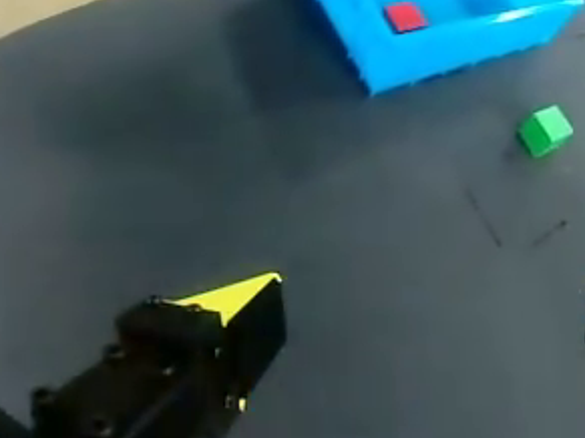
the point at column 228, row 250 z-depth: 11 inches
line length the red cube at column 407, row 17 to the green cube at column 543, row 127: 6 inches
depth reading for the blue plastic box at column 449, row 55: 12 inches
the point at column 443, row 338 ↔ the blue plastic box at column 449, row 55 distance: 9 inches
the green cube at column 543, row 127 depth (from camera): 11 inches
the point at column 553, row 394 or the red cube at column 407, row 17 nearer camera: The point at column 553, row 394
the point at column 83, row 131 depth from viewpoint: 12 inches
the point at column 224, row 211 depth value: 11 inches
